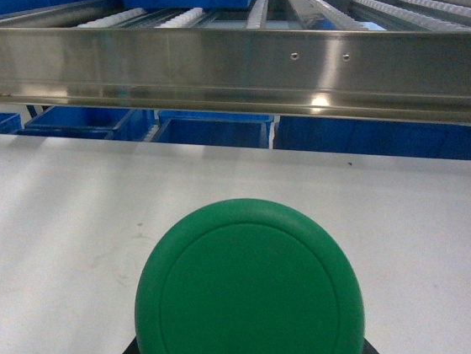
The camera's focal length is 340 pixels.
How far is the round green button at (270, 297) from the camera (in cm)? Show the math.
Physical size ≈ 4.2 cm
Opposite edges: (136, 297), (360, 297)
Size in the image = 360 − 136 = 224 px
Distance from the camera = focal length × physical size / size in the image = 340 × 4.2 / 224 = 6.4 cm
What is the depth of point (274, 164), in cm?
47.2
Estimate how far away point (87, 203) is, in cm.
42.3
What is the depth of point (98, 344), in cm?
29.4
